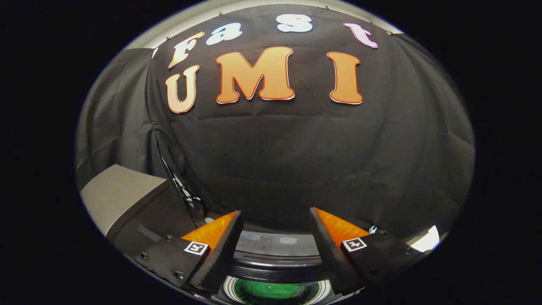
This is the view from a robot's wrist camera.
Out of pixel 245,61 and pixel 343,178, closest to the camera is pixel 245,61.
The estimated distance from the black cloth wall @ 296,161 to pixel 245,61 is sixty-four centimetres.
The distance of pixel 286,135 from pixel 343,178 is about forty centimetres.
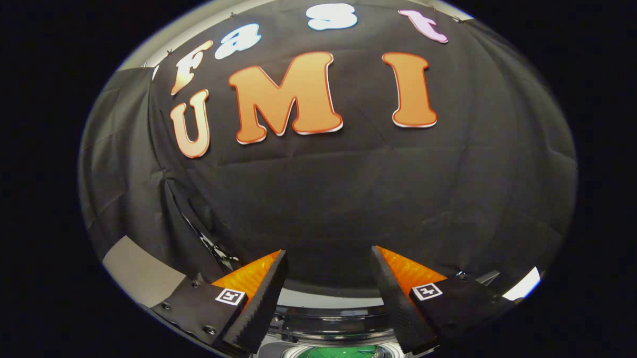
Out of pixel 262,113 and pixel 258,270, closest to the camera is pixel 258,270.
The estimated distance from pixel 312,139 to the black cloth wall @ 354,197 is twenty-seven centimetres.
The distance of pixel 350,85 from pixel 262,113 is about thirty-two centimetres.
